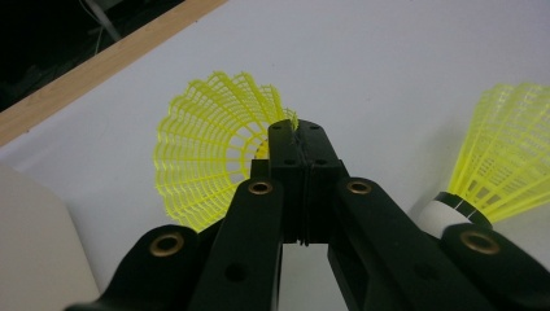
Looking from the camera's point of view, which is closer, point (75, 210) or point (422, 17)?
point (75, 210)

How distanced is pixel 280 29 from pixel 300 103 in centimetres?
10.4

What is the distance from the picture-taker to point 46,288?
12.6 centimetres

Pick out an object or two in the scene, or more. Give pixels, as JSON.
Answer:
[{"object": "yellow plastic shuttlecock", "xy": [209, 152]}]

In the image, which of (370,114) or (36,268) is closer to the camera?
(36,268)

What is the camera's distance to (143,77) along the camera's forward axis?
0.912 ft

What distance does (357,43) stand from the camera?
0.808 ft

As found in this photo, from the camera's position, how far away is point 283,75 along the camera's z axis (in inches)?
9.49

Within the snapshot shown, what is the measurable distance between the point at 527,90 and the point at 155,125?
0.790 ft

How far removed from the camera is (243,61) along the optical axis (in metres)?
0.261

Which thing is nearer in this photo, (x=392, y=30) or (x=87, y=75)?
(x=392, y=30)

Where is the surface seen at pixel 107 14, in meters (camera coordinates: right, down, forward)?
(-0.838, -0.704, 1.392)

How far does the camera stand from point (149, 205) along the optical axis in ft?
0.636

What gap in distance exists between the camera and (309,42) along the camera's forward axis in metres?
0.259

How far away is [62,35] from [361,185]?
1779 mm

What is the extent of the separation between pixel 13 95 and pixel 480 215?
6.362ft

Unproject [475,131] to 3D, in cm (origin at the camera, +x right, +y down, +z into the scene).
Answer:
(9.9, -1.2, 13.8)

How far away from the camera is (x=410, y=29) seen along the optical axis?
0.800ft
